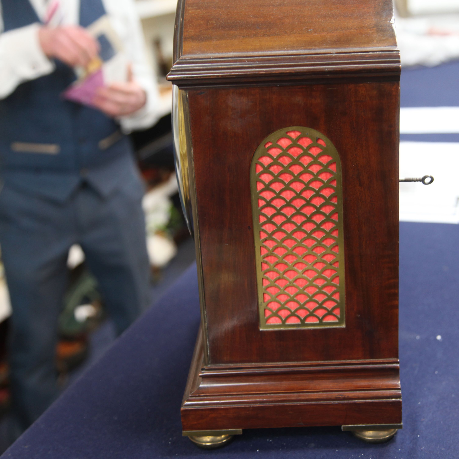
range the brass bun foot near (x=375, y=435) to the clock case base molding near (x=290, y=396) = 8 cm
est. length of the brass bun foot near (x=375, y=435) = 4 cm
